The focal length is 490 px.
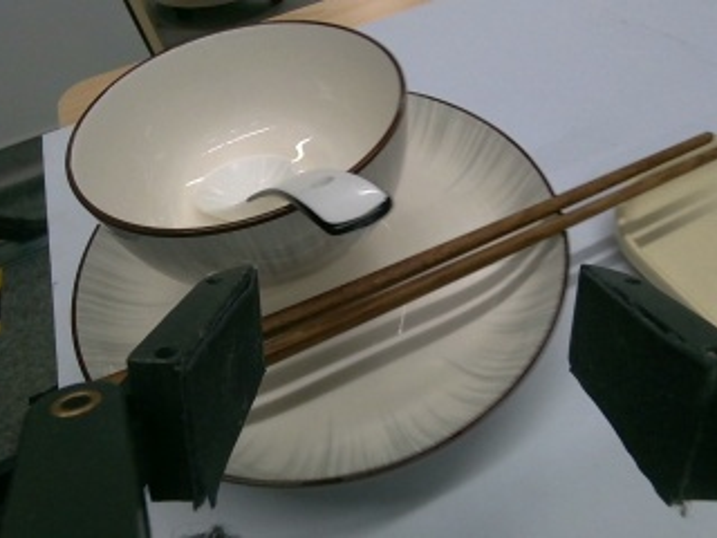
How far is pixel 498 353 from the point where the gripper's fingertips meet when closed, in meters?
0.062

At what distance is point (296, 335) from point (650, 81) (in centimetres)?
24.2

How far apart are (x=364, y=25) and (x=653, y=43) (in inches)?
7.08

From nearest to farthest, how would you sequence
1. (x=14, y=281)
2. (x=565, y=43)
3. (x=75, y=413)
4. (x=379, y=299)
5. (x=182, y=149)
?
1. (x=75, y=413)
2. (x=379, y=299)
3. (x=182, y=149)
4. (x=565, y=43)
5. (x=14, y=281)

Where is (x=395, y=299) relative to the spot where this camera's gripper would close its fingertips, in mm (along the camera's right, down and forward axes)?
(0, 2, 42)

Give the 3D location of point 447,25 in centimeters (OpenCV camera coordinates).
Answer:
(5.8, -16.0, 31.9)

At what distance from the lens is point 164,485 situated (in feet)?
0.225

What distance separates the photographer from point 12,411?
0.955 meters

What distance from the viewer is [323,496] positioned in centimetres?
15.7

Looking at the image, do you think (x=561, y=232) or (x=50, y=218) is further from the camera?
(x=50, y=218)

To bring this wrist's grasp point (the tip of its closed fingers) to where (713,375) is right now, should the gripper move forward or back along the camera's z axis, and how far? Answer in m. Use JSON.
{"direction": "back", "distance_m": 0.051}

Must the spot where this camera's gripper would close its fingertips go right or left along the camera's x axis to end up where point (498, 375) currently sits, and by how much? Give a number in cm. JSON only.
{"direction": "right", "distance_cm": 3.2}

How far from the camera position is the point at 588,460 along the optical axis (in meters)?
0.152

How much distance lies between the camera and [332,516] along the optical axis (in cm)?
15.2

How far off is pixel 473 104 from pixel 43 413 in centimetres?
25.4

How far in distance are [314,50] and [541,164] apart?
11.8cm

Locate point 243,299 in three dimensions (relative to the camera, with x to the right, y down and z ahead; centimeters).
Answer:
(-2.0, 0.5, 8.6)

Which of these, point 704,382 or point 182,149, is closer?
point 704,382

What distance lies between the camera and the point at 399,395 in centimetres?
16.5

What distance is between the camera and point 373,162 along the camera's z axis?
0.466 feet

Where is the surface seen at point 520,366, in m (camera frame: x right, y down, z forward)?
(0.048, 0.029, 0.143)

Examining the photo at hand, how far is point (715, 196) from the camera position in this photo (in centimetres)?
20.5

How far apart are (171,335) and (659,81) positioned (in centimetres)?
28.9

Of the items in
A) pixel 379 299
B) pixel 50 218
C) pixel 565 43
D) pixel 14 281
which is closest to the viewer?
pixel 379 299

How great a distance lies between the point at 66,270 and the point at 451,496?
0.198m

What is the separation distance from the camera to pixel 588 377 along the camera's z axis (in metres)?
0.089

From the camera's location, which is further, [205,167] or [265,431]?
[205,167]
